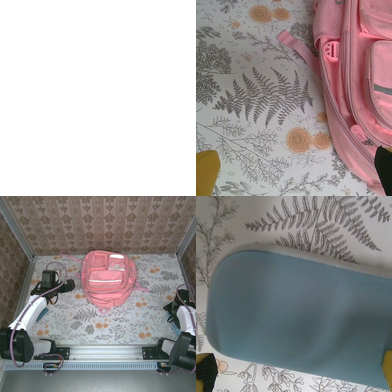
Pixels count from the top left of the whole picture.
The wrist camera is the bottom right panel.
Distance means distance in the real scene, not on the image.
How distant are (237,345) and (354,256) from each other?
0.357 feet

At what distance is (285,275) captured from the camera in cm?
11.7

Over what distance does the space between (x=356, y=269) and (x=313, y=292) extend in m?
0.034

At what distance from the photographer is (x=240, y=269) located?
0.121 metres

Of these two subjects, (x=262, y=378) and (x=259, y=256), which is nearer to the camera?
(x=259, y=256)

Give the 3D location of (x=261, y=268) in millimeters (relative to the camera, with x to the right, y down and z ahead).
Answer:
(-22, -18, 119)

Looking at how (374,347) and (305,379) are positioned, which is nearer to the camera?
(374,347)

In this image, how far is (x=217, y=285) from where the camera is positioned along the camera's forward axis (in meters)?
0.126

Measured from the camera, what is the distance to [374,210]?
12.4 cm

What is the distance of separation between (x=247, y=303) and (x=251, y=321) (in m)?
0.013

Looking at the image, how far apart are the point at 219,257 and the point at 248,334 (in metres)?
0.064

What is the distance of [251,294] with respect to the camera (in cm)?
12.1

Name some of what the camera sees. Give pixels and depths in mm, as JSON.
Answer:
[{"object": "blue case", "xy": [304, 316], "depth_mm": 118}]

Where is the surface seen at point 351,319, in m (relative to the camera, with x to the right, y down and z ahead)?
(0.038, 0.017, 0.114)

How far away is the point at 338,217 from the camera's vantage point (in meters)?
0.126

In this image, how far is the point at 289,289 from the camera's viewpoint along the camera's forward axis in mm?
118

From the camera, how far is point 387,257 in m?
0.129

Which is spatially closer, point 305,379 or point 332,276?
point 332,276
